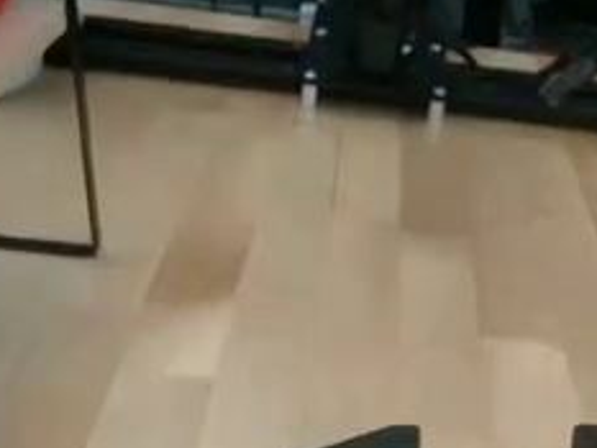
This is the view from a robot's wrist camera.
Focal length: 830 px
Order the point at (518, 101) and the point at (403, 16) by distance to the camera: which is closest? Answer: Pretty sure it's the point at (403, 16).
